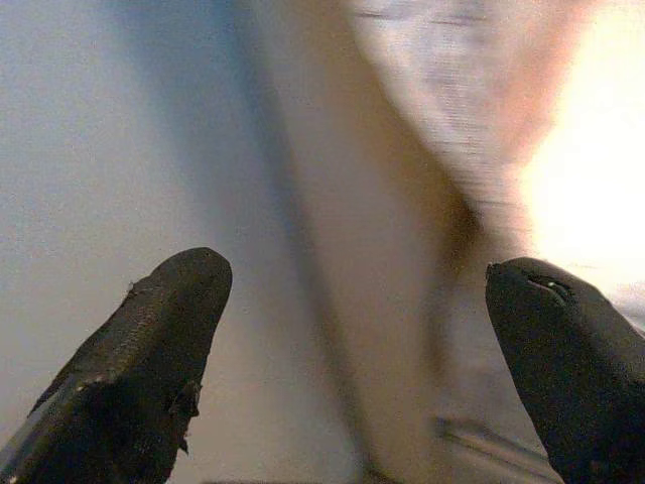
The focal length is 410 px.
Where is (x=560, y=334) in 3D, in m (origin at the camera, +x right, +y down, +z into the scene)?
(0.043, 0.016, 0.074)

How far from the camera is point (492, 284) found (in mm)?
100

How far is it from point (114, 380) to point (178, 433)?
23 mm

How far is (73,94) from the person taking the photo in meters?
0.265

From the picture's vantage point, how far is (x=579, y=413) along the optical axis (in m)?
0.068

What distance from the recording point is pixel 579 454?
68mm

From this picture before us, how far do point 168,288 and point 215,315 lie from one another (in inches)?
0.68

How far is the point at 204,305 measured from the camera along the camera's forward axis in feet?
0.280

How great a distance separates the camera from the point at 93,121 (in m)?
0.279

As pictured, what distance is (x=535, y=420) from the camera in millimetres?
80

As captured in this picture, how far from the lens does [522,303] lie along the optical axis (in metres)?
0.087

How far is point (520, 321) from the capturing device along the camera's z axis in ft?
0.287

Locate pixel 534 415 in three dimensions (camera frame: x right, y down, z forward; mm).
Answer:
(42, 34, 81)

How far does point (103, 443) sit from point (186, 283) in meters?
0.031

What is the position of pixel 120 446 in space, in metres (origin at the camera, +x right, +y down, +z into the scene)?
(-0.030, 0.030, 0.061)

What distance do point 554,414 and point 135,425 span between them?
0.237 ft
